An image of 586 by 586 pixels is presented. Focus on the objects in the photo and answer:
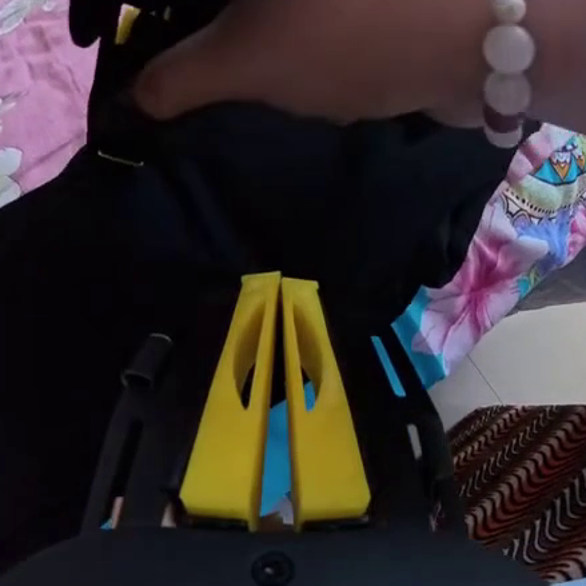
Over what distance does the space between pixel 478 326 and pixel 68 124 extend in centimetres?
36.5

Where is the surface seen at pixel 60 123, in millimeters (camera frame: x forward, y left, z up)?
(243, 183, 132)

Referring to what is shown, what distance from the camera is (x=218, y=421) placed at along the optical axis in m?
0.08

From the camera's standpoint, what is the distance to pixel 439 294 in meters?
0.25

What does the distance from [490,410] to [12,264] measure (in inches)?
31.91

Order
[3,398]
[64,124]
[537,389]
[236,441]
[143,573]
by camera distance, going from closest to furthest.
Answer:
[143,573]
[236,441]
[3,398]
[64,124]
[537,389]

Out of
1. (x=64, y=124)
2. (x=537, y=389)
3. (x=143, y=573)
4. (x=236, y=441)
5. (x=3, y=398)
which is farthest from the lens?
(x=537, y=389)

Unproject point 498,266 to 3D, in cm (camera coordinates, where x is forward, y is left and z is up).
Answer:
(26.4, -15.8, 1.9)

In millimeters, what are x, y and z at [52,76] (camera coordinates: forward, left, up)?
(265, 219, 195)

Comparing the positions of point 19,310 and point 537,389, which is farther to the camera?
point 537,389

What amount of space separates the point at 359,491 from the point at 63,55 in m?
0.41

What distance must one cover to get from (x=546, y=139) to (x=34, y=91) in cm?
44.8

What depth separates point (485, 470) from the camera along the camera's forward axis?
1.596 feet

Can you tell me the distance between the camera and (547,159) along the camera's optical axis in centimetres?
25.9

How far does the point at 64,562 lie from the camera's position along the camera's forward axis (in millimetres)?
44

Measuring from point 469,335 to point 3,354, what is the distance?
1.061 ft

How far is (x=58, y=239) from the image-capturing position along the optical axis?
0.19 m

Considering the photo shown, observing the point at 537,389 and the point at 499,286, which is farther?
the point at 537,389

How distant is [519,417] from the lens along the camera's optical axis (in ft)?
1.85

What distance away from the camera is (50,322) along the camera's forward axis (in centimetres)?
17.7

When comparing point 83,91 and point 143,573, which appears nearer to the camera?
point 143,573

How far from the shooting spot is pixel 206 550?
0.162ft

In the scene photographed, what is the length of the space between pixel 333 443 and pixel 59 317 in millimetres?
171
